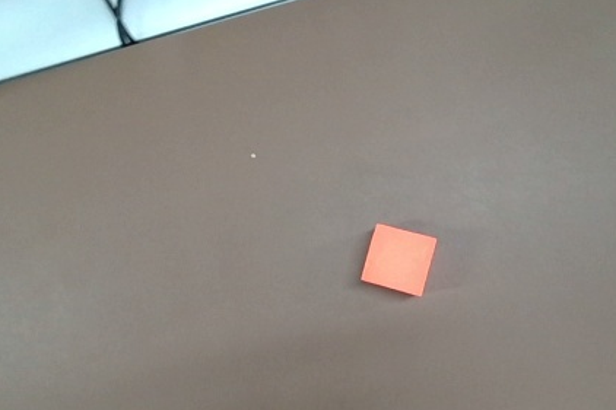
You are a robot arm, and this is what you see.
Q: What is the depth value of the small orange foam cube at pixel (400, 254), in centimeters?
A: Maybe 56.1 cm.
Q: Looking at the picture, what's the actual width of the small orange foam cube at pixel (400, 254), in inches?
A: The small orange foam cube at pixel (400, 254): about 2.4 in.
